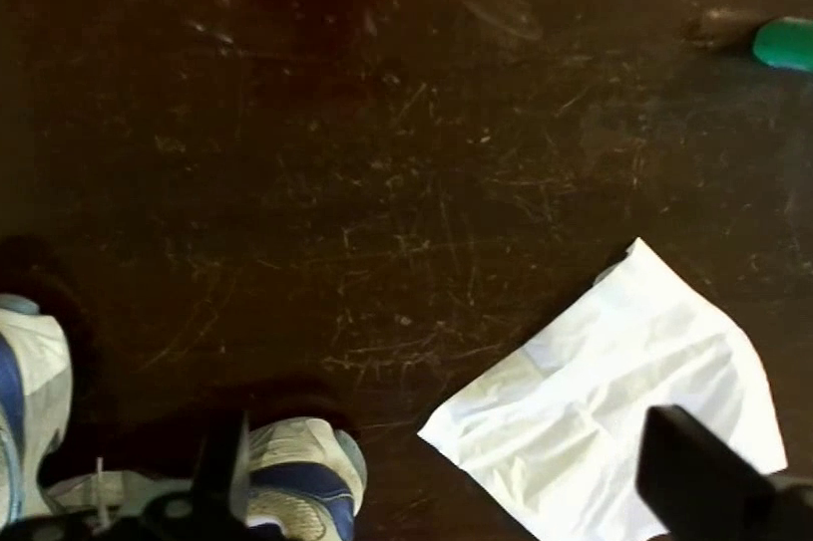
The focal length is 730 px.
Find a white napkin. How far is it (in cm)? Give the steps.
Position in the image: (538, 429)
Edges: (516, 518), (740, 328)
Span in pixels = √((740 − 516)² + (518 − 328)²) = 294 px
Real span ≈ 19.7 cm
Distance from the camera = focal length × real span ÷ span in pixels = 730 × 19.7 ÷ 294 = 48.9 cm
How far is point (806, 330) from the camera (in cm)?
48.1
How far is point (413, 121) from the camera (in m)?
0.415
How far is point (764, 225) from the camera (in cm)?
44.8
